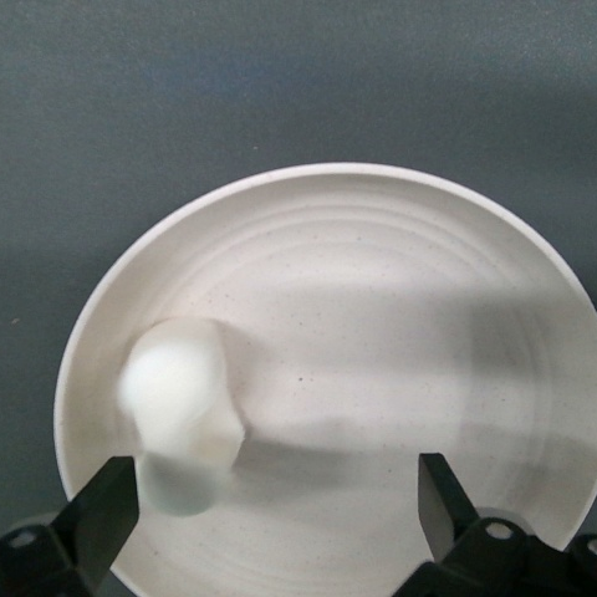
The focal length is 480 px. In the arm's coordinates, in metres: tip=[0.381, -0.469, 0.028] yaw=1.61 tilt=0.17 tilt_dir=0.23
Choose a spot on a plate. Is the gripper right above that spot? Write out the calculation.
Plate: at (401, 322)
Going straight down, the gripper lands at: (281, 434)
Gap right in the picture ~ 0.047 m
Gap up in the picture ~ 0.047 m
Picture right, in the arm's axes = (cos(yaw), sin(yaw)) = (cos(1.61), sin(1.61)) = (-0.039, 0.999)
Picture up, in the arm's axes = (-sin(yaw), cos(yaw)) = (-0.999, -0.039)
Move = gap right * picture right + gap up * picture up = 0.047 * (-0.039, 0.999) + 0.047 * (-0.999, -0.039) = (-0.049, 0.045) m
Target = tip + move = (0.381, -0.469) + (-0.049, 0.045) = (0.332, -0.424) m
Distance to move = sqrt((-0.049)**2 + 0.045**2) = 0.067 m
Lined up (within 0.02 m)? 0.067 >= 0.02, so no
